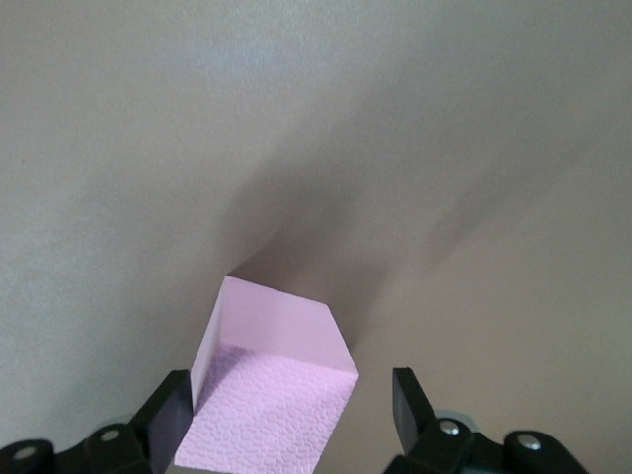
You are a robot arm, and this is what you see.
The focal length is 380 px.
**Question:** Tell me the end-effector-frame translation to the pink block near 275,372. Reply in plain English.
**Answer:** 0.6 centimeters to the left, 1.2 centimeters up and 2.0 centimeters back to reach the pink block near 275,372.

